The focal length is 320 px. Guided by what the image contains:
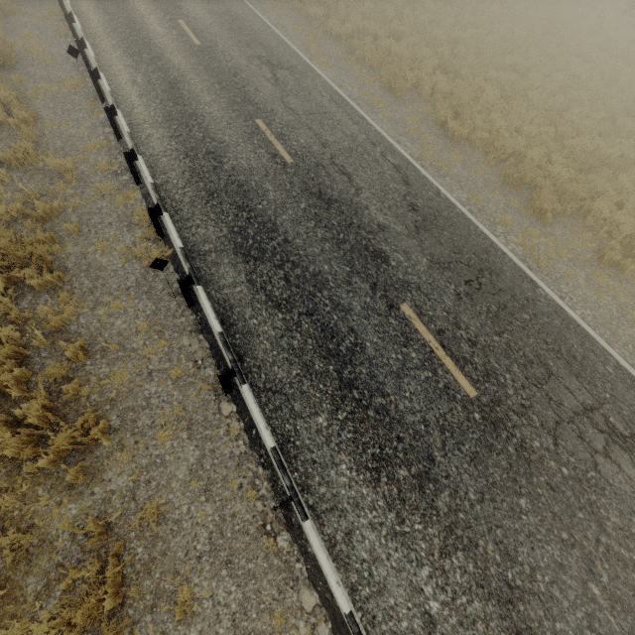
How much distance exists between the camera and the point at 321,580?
4410 millimetres

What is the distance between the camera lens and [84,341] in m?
5.67

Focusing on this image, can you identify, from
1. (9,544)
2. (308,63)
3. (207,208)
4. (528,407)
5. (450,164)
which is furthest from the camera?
(308,63)

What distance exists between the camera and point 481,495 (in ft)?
16.5

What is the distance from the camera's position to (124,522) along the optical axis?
15.0 ft

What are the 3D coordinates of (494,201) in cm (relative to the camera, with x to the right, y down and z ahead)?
(524, -342, 939)

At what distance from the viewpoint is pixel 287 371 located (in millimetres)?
5789

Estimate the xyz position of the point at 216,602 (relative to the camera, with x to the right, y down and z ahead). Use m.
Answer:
(-1.35, 3.83, 4.26)

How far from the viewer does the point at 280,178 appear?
8.40m

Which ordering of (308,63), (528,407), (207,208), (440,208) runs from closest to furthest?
(528,407) < (207,208) < (440,208) < (308,63)

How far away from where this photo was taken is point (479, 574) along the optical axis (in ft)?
14.9

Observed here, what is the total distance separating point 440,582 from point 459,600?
0.31m

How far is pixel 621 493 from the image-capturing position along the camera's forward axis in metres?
5.30

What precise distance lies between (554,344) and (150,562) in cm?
819

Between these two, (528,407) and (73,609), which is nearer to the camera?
(73,609)

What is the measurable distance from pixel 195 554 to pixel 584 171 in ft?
50.7

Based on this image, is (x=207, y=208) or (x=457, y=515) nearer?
(x=457, y=515)

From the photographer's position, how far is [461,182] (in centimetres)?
970

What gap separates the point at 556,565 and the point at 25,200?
40.8ft

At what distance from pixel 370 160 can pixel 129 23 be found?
1118cm

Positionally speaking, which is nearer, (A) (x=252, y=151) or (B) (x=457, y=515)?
(B) (x=457, y=515)

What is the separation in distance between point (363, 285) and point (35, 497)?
651 centimetres

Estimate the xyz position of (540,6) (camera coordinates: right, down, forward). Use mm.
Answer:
(13341, -18629, 19016)
